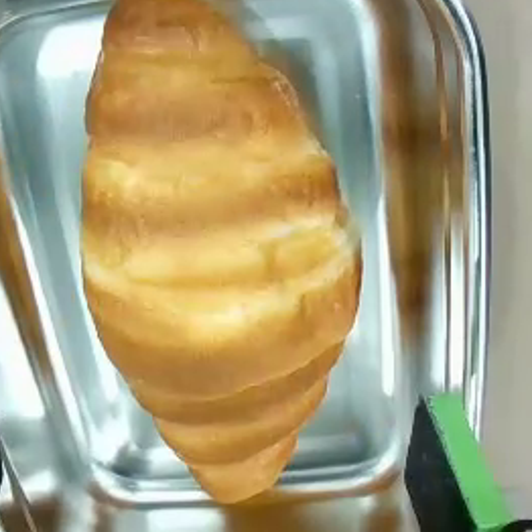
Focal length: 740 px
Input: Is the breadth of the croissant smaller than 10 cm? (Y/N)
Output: Y
